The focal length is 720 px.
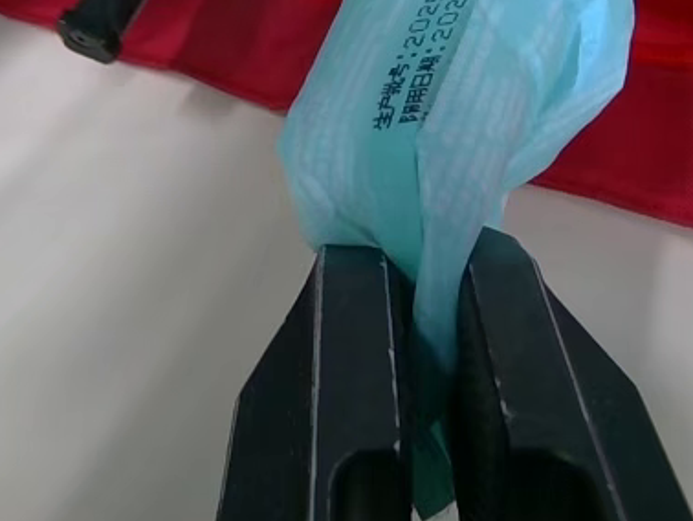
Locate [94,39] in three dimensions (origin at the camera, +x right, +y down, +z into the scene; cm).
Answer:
(-5.7, -5.0, 15.6)

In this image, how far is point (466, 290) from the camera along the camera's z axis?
0.238 feet

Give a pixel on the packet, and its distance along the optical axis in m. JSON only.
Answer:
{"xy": [466, 77], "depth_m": 0.079}

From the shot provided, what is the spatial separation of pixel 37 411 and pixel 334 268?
121 mm

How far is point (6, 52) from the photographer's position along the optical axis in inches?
9.39

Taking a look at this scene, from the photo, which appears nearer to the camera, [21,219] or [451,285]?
[451,285]

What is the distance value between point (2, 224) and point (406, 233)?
0.162 m

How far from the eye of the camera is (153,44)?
210 mm

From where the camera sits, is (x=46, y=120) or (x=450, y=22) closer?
(x=450, y=22)

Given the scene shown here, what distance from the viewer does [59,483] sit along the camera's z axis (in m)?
0.157

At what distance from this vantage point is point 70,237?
0.632ft

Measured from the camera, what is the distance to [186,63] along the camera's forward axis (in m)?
0.206

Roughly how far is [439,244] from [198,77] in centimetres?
15.1

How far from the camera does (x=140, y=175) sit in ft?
0.656

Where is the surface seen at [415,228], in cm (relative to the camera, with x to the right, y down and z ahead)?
(0.7, -0.4, 7.6)

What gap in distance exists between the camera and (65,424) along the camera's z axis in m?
0.164

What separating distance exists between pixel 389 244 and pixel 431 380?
1.5cm

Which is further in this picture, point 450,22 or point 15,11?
point 15,11
